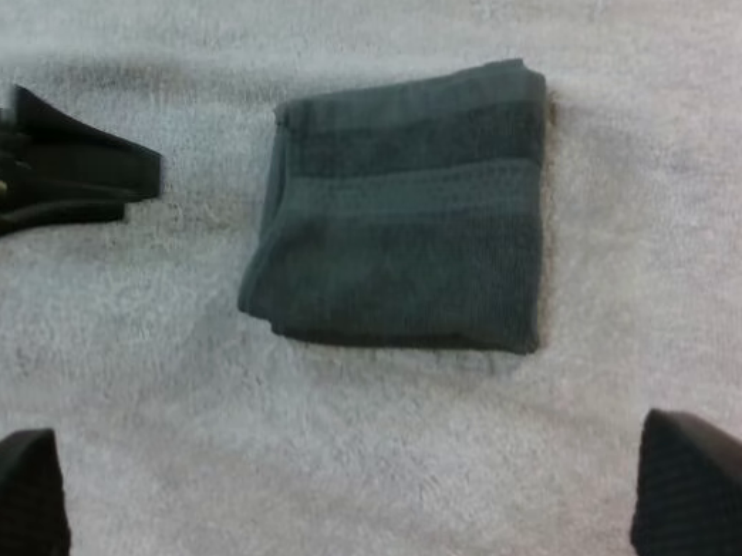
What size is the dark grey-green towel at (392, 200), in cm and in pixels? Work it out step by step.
Real span ≈ 15.0 cm
Opposite edges: (266, 195), (539, 207)
Span in pixels = sqrt((539 - 266)^2 + (207 - 195)^2) = 273 px
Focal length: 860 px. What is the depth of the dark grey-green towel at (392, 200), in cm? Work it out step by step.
Depth = focal length * real span / span in pixels = 860 * 15.0 / 273 = 47.3 cm
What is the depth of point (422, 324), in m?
0.441
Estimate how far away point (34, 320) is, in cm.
51.7
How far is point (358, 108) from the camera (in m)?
0.493
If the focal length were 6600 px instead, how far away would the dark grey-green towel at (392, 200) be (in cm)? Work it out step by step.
Depth = focal length * real span / span in pixels = 6600 * 15.0 / 273 = 362.6 cm
